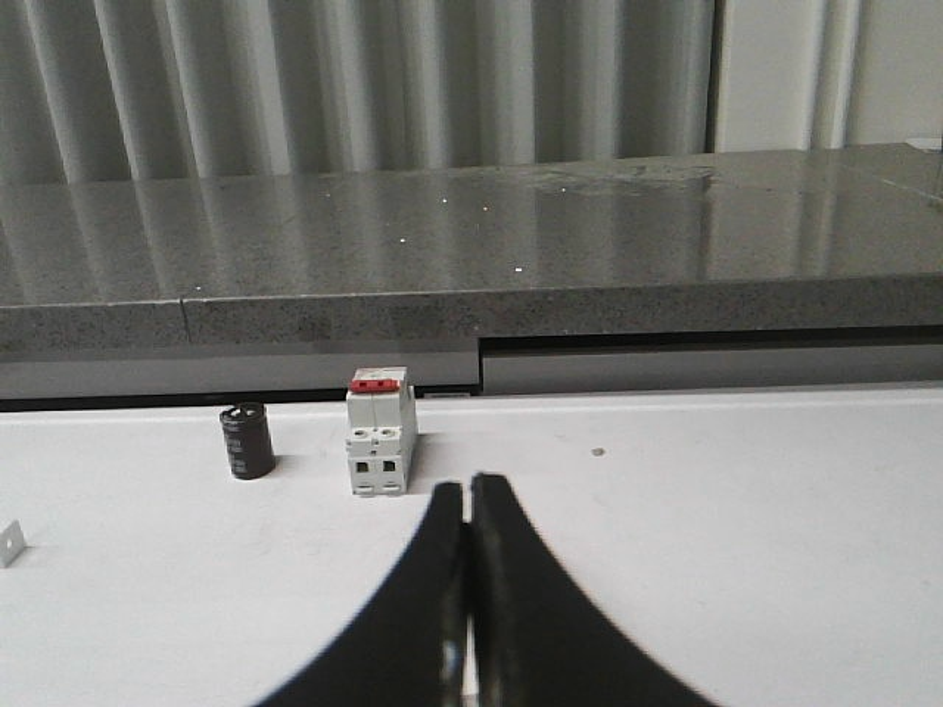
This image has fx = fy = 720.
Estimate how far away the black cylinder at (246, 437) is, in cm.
48.3
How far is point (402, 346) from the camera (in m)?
0.577
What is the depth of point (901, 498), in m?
0.438
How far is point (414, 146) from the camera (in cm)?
113.5
